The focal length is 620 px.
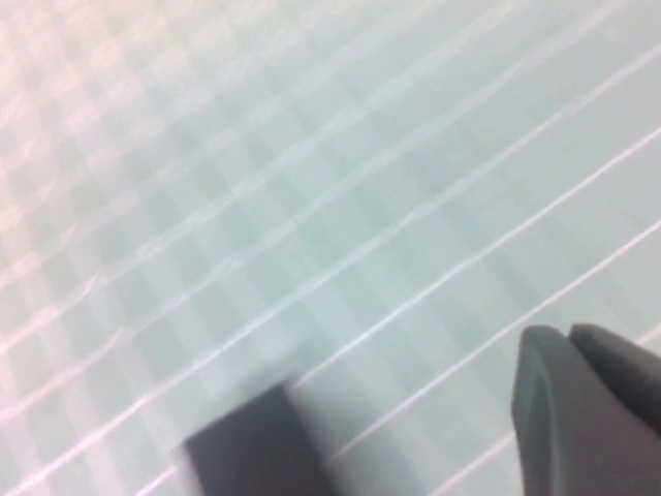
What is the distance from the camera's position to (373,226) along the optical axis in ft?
1.374

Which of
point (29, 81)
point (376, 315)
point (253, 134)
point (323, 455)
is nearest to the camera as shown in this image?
point (323, 455)

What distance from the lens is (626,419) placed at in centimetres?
8.5

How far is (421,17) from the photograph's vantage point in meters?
0.479

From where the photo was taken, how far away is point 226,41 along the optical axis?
51.4cm

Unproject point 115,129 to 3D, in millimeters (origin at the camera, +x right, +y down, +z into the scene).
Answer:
(-169, -105, 500)

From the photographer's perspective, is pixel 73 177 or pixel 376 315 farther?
pixel 73 177

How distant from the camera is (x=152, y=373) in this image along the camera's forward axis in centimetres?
40.6

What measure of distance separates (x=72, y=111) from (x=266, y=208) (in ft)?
0.670

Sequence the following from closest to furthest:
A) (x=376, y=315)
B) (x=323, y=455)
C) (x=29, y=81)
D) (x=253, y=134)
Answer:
1. (x=323, y=455)
2. (x=376, y=315)
3. (x=253, y=134)
4. (x=29, y=81)

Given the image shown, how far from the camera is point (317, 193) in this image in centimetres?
43.7

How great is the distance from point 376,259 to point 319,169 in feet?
0.270

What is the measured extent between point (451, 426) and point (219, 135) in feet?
0.879

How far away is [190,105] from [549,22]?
10.75 inches

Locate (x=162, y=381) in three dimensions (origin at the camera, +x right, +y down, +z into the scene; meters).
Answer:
(-0.106, 0.077, 0.402)

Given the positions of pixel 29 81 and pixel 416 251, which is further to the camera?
pixel 29 81

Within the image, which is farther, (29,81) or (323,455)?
(29,81)

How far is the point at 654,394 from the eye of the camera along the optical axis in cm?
9.1

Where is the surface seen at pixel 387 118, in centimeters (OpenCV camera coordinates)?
(4.2, -10.3, 45.0)

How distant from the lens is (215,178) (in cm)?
45.9

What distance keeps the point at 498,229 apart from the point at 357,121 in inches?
5.13

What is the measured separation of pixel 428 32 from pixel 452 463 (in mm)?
308

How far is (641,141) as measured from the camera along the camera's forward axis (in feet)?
1.324
